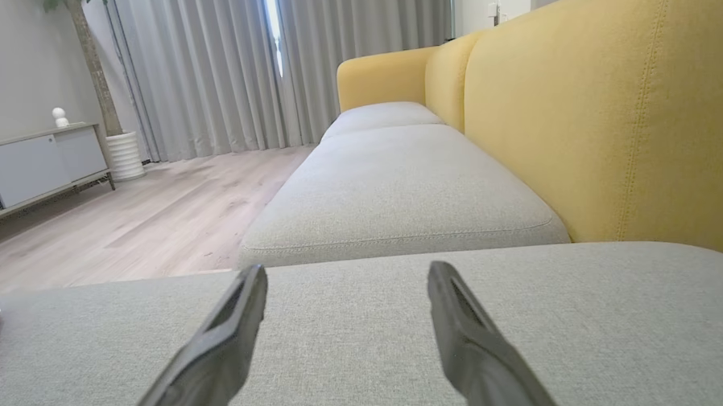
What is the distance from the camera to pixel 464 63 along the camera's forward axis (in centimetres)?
160.7

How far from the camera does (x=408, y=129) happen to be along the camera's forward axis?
4.804 feet

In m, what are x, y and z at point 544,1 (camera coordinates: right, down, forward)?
(0.677, -0.746, 1.567)

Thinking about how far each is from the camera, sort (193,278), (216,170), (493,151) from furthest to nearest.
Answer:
(216,170) → (493,151) → (193,278)

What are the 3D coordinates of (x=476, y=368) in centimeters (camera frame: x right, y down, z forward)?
(2.3, 3.3, 7.6)

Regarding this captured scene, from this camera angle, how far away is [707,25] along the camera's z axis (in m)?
0.48

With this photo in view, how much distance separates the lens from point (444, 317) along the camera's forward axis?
0.09 meters

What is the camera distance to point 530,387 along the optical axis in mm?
67

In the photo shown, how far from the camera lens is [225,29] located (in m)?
3.55

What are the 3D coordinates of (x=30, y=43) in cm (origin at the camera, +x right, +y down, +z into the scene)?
(-227.9, -111.0, 266.4)

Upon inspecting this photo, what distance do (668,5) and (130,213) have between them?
7.864 ft

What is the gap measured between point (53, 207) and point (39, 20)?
135.7 centimetres

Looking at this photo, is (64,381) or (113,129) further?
(113,129)

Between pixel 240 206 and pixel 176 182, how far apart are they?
1106 millimetres

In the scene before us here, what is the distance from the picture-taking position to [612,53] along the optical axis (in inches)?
22.04

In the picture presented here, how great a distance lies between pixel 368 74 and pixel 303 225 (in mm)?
2288

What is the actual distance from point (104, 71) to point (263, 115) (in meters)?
1.36

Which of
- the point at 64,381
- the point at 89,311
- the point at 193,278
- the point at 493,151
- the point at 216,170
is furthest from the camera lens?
the point at 216,170

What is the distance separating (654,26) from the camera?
0.51m

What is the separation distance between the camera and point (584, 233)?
62.8 cm

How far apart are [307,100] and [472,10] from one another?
1.59m

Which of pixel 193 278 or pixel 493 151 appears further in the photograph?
pixel 493 151

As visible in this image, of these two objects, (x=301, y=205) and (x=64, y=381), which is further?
(x=301, y=205)
